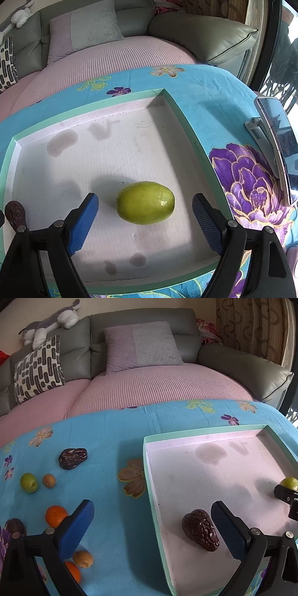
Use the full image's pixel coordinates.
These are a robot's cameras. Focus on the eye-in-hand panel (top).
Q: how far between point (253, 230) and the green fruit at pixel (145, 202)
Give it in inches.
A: About 3.3 inches
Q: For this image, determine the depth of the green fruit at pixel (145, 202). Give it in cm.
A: About 10.3 centimeters
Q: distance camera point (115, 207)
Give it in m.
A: About 0.136 meters
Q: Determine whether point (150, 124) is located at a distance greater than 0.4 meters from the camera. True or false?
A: False
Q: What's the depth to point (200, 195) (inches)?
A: About 4.0 inches
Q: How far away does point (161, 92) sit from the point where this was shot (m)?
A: About 0.205 meters
